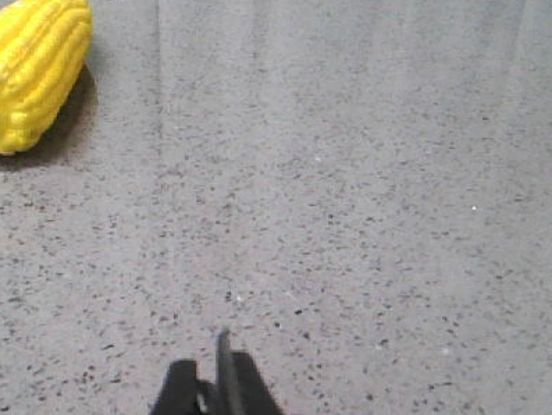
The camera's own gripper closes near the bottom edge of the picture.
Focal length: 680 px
To line the gripper up with the corn in its own frame, it must move 3.0 centimeters up.
Measured against the claw, the corn lies left.
The forward offset of the corn from the gripper's fingertips along the tool axis is 19.1 centimeters.
